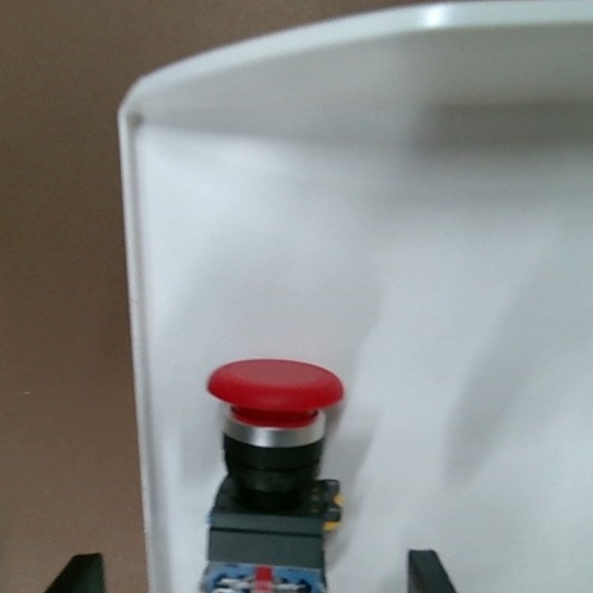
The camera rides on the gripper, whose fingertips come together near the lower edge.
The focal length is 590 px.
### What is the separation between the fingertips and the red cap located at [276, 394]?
1.9 in.

